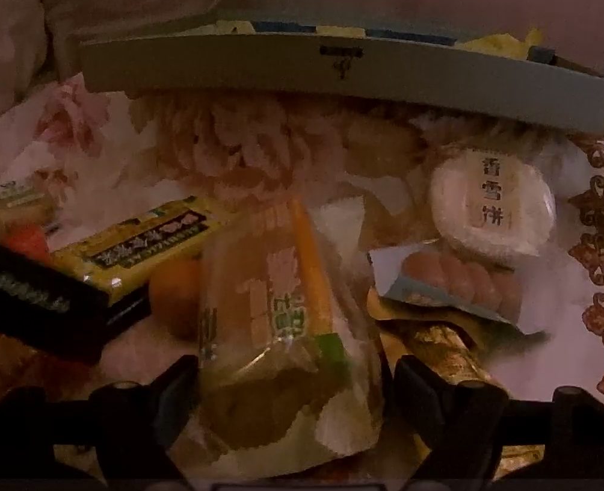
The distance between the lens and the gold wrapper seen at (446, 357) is 6.6 inches.
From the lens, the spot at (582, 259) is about 9.4 inches away.
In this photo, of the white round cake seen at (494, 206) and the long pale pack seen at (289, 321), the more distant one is the white round cake.
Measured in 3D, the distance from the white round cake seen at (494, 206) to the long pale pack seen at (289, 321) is 6.1 inches.
